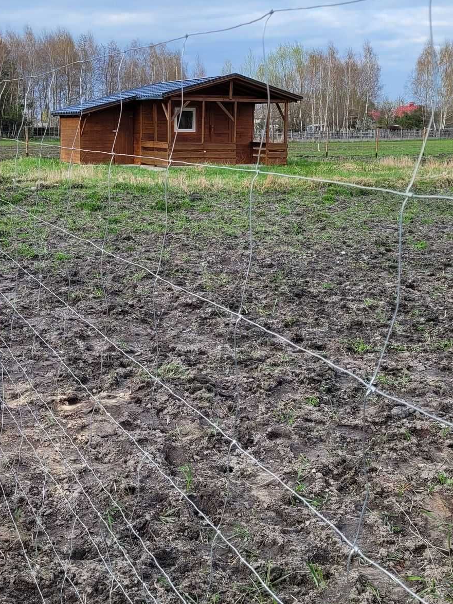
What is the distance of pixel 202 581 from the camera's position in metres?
2.52

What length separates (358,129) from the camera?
4451 centimetres

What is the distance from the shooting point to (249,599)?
2.45 metres

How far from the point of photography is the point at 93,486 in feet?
10.2

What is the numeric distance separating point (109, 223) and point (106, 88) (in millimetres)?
7105

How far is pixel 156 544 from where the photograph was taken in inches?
107

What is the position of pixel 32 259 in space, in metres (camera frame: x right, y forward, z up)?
(-2.15, 7.55, 0.48)

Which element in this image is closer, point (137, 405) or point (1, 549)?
point (1, 549)

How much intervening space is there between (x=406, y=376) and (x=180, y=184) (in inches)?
468

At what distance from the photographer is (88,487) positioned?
123 inches

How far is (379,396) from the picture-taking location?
14.5 feet

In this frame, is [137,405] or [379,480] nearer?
[379,480]

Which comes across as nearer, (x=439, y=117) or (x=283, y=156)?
(x=439, y=117)

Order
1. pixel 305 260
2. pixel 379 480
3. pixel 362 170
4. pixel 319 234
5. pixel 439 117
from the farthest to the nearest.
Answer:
pixel 362 170 → pixel 319 234 → pixel 305 260 → pixel 439 117 → pixel 379 480

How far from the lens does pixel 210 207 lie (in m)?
12.6

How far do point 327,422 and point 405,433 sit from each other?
1.31 feet

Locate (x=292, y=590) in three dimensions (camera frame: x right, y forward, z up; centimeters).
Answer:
(23, 249, -101)

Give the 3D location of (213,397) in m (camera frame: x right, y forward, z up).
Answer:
(-0.08, 4.02, -0.55)

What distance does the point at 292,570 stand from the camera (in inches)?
102

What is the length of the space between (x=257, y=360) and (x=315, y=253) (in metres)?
3.83

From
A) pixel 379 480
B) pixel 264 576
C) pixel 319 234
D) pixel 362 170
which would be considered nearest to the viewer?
pixel 264 576

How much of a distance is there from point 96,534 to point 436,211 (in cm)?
1210

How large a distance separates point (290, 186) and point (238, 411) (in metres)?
13.6
